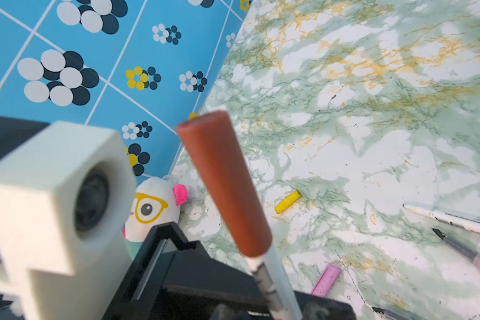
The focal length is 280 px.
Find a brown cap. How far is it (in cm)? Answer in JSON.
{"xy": [205, 134], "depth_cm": 6.3}
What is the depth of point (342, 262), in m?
0.33
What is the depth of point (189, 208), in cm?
53.2
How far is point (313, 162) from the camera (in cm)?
39.9
